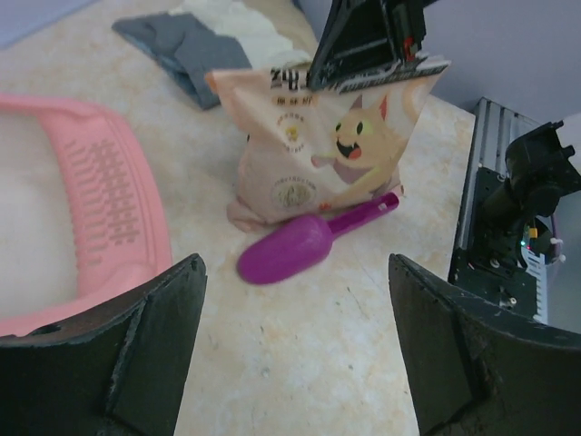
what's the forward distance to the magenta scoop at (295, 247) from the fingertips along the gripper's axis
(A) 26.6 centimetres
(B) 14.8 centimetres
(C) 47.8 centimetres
B
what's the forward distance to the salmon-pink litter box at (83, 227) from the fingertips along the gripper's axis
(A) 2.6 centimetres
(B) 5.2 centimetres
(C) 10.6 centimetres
C
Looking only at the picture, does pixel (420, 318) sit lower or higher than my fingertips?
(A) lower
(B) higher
A
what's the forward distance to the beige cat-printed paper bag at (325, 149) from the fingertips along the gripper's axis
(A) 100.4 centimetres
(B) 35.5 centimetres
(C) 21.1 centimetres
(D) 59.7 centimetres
C
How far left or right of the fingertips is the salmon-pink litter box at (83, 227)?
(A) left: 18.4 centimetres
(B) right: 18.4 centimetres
A
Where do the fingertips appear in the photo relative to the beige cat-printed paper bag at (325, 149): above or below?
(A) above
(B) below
B
